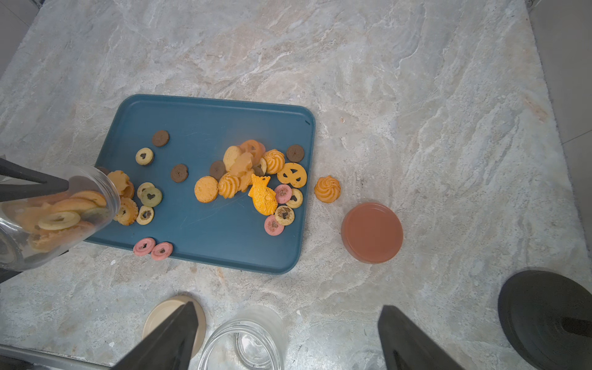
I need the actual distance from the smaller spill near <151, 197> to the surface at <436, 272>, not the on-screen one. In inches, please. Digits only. 17.9
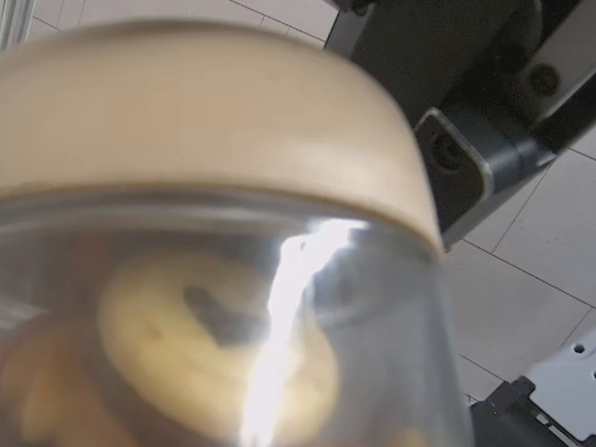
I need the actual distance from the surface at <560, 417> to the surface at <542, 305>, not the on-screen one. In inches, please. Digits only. 13.5
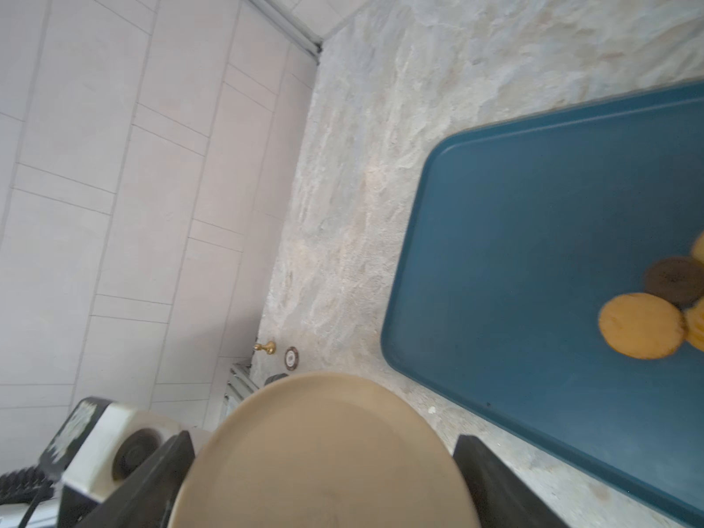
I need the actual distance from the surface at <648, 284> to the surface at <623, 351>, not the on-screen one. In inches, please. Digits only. 1.9
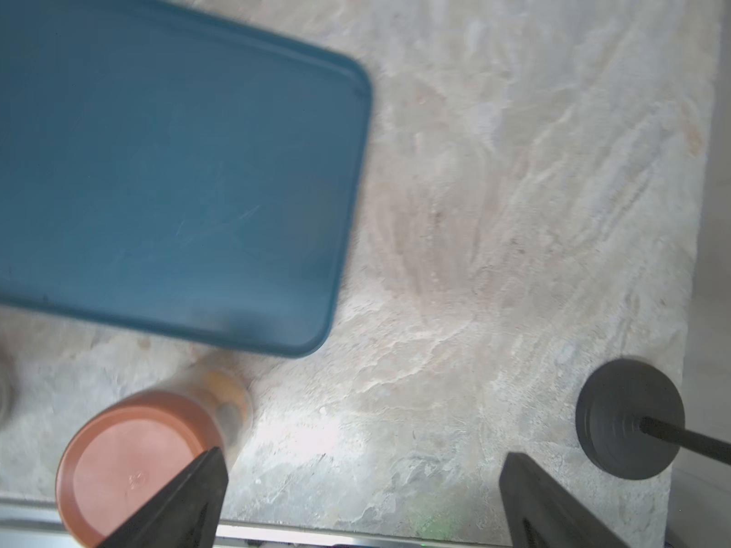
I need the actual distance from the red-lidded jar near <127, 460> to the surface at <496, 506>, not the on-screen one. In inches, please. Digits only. 12.7
